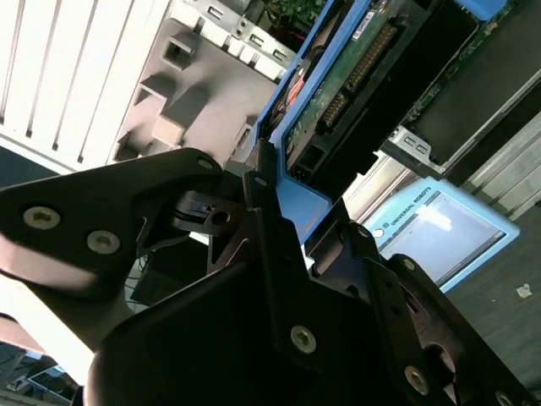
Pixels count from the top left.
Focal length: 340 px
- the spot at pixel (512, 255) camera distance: 1614 mm
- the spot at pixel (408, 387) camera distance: 69 mm
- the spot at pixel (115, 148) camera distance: 464 mm
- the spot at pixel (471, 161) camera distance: 318 mm
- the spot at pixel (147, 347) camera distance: 58 mm
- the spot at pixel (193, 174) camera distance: 104 mm
